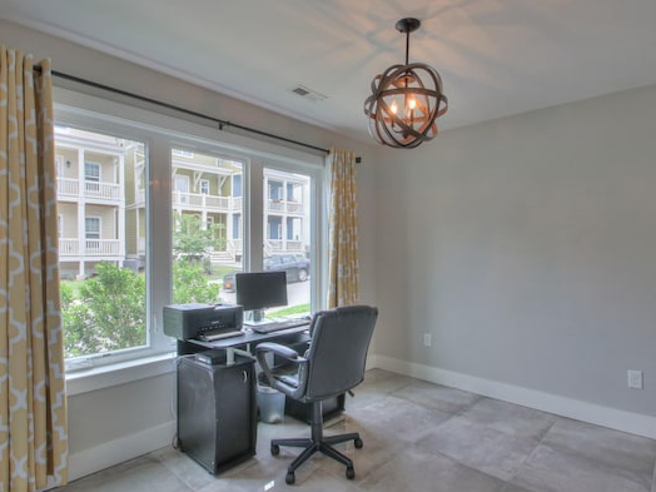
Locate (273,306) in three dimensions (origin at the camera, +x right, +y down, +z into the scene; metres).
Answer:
(-0.43, 0.49, 3.21)

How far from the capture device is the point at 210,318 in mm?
2641

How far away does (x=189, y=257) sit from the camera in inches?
116

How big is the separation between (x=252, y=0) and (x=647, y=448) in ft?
11.9

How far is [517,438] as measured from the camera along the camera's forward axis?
8.80ft

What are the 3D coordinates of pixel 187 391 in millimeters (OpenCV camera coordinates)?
(-901, 937, 2592)

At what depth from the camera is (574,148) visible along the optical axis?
2.99 meters

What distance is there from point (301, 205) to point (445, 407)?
2235 mm

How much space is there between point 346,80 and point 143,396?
2524 millimetres

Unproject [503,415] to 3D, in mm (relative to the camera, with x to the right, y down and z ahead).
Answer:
(1434, 1374, 3078)

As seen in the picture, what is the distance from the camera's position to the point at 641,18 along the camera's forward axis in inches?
73.8

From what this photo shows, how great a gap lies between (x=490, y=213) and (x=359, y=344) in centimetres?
190

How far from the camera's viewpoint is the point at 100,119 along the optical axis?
2510 mm

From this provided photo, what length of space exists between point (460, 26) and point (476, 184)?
178 cm

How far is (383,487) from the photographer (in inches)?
85.9

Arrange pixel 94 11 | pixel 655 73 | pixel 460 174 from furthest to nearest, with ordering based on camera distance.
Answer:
1. pixel 460 174
2. pixel 655 73
3. pixel 94 11

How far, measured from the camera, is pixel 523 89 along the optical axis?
278 centimetres

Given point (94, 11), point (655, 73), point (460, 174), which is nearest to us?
point (94, 11)

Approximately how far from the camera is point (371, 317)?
2356 millimetres

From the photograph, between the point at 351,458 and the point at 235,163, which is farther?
the point at 235,163

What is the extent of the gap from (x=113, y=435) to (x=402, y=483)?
1.76 metres

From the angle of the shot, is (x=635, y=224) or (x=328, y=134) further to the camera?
(x=328, y=134)
